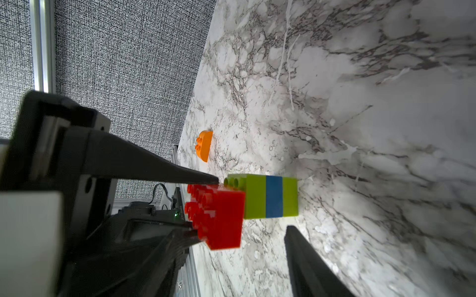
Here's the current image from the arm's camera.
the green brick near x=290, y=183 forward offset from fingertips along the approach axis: 0.06 m.
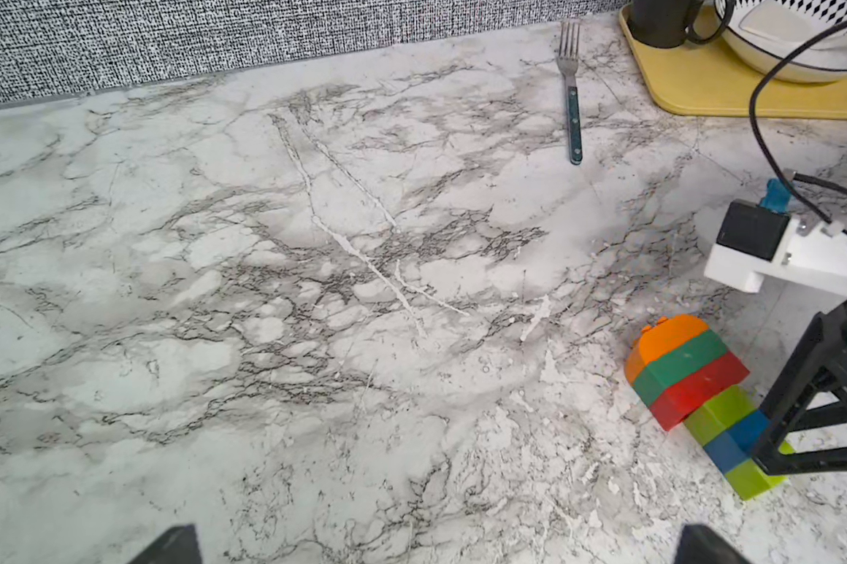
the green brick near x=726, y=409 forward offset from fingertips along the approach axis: 0.18 m.
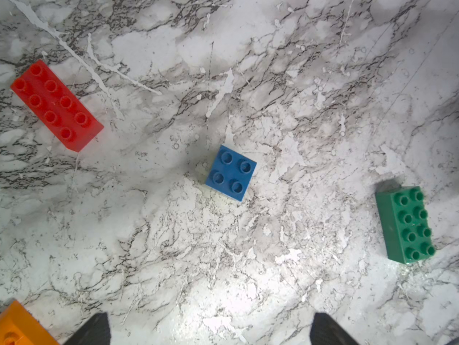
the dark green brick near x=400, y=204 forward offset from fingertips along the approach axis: 0.12 m.
